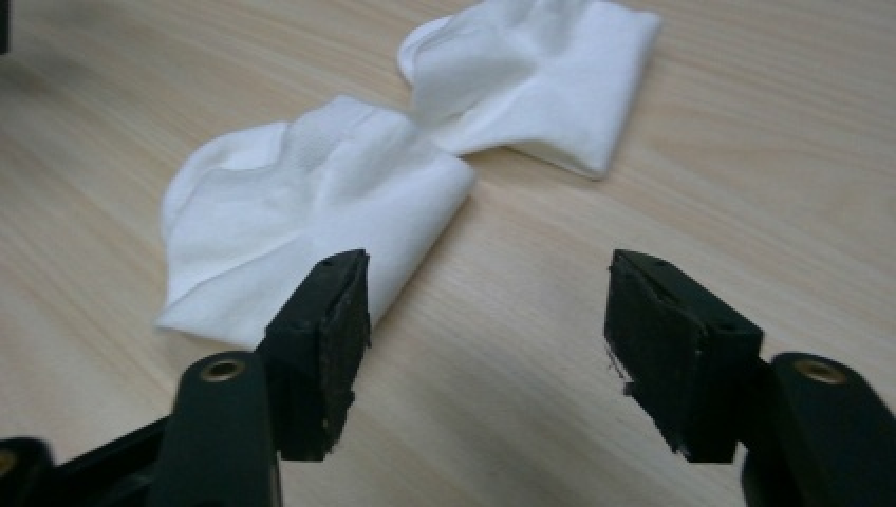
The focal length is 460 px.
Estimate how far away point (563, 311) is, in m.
0.136
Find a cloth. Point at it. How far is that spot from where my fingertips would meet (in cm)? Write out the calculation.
Where the fingertips would meet: at (483, 280), depth ≈ 11.2 cm
Cloth: at (520, 68), depth ≈ 16.7 cm
Forward = object depth − fingertip depth = 16.7 − 11.2 = 5.5 cm
Right of the fingertips ≈ 1.8 cm
Down from the fingertips ≈ -7.4 cm
Total distance = √(forward² + right² + down²) = √(5.5² + 1.8² + (-7.4)²) = 9.4 cm
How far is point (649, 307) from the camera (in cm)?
8.0
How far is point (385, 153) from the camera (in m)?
0.143
